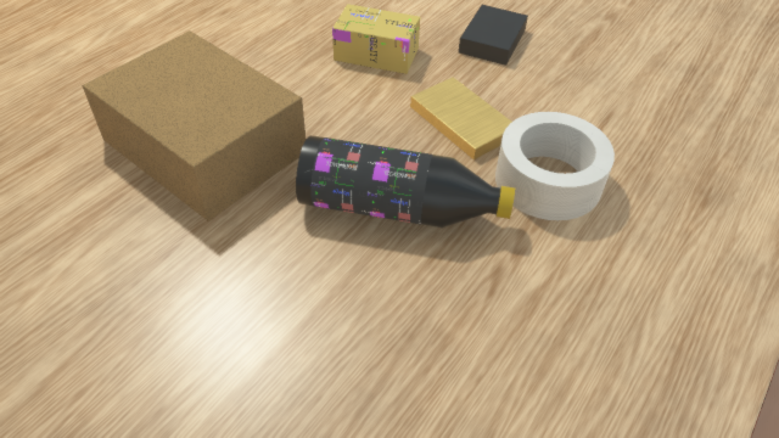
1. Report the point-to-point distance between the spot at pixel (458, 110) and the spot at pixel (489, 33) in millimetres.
155 millimetres.
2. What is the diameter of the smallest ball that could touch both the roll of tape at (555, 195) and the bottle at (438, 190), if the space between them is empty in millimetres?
15 millimetres.
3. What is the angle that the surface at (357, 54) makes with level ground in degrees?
90 deg.
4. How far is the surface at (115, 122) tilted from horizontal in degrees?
90 deg.
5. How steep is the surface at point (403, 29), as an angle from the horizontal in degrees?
0 deg.
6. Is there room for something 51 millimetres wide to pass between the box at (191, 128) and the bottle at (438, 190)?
No.
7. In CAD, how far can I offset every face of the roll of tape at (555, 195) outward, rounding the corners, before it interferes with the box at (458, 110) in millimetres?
14 millimetres.
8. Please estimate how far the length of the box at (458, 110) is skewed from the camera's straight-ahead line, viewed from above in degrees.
39 deg.
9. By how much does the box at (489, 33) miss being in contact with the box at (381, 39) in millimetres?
51 millimetres.
